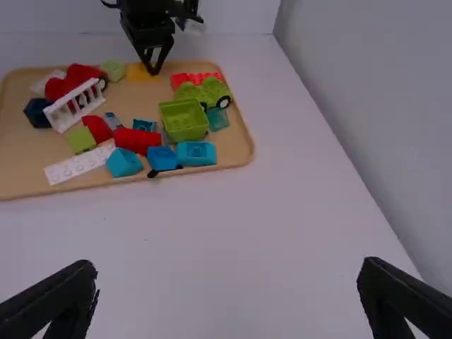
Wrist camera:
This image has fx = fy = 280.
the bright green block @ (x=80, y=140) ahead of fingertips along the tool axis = 11.8 inches
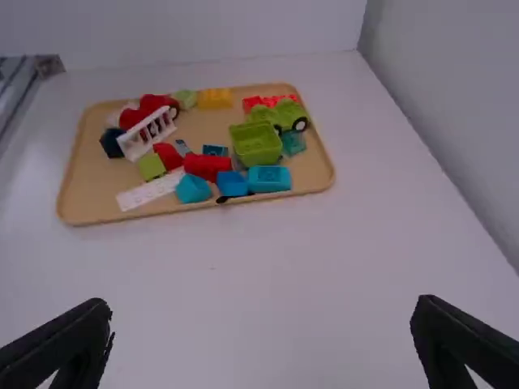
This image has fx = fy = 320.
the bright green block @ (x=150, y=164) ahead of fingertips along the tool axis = 13.7 inches
